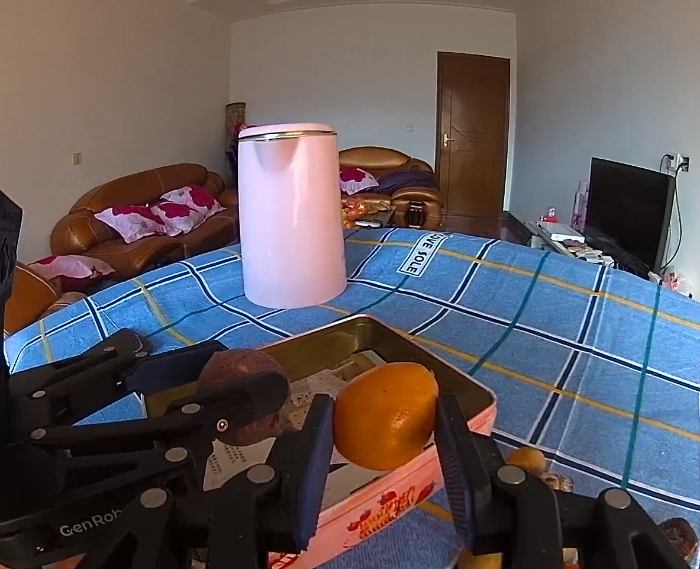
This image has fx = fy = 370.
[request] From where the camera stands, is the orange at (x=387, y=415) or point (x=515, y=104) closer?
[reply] The orange at (x=387, y=415)
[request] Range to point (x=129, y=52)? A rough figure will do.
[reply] Around 2.4 m
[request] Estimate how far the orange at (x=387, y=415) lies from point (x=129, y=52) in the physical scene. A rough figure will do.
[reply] Around 3.8 m
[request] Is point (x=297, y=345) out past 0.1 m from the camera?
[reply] Yes
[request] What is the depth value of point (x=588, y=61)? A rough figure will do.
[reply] Around 1.8 m
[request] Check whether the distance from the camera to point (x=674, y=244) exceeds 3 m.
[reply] No
